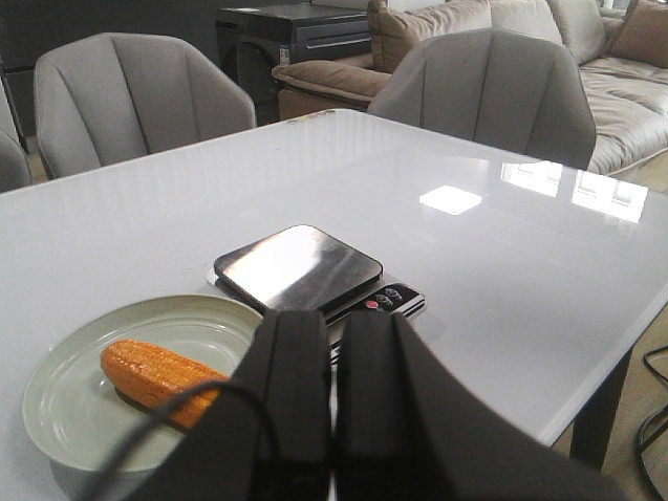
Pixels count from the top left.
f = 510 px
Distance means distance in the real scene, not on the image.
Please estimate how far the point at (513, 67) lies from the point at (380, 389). Roughly 120.9 cm
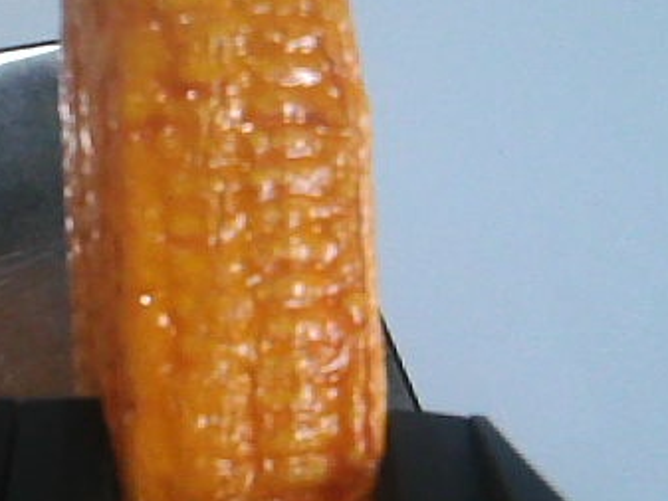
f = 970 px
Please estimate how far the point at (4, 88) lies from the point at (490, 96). Roughly 17.9 cm
